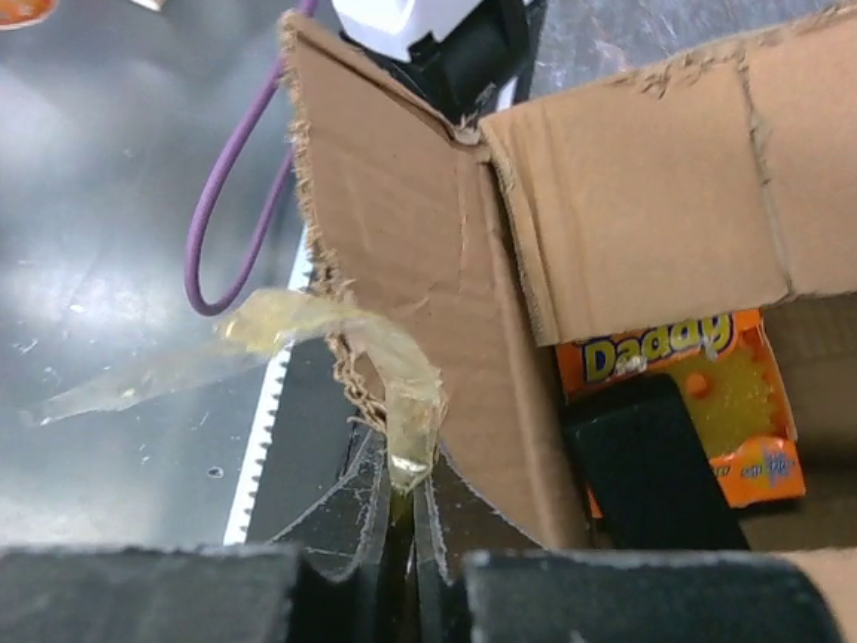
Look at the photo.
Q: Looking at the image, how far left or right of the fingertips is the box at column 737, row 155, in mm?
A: 112mm to the right
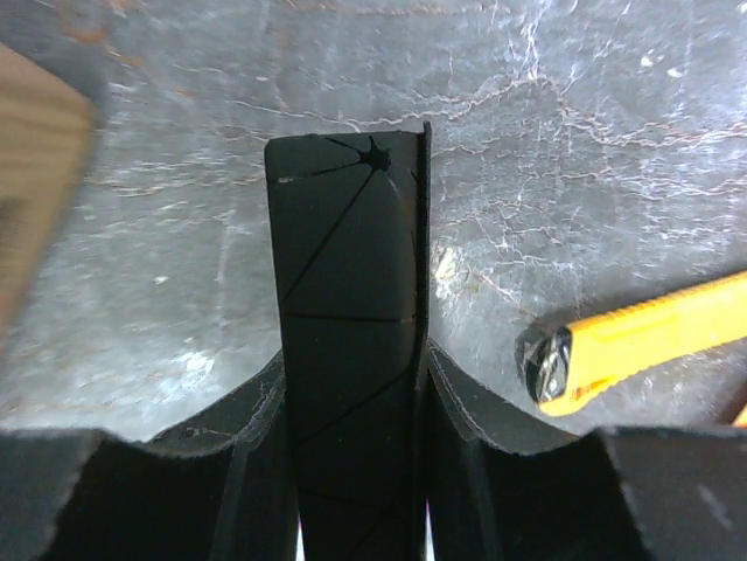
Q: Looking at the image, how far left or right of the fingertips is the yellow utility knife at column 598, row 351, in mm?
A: 83mm to the right
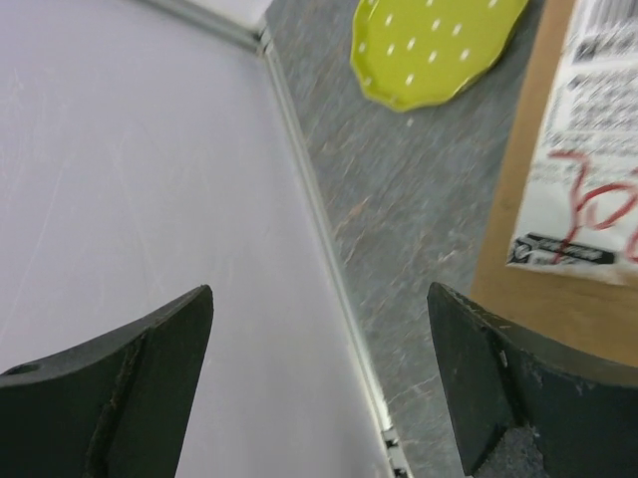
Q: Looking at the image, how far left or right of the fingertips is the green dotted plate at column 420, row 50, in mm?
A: 100mm to the right
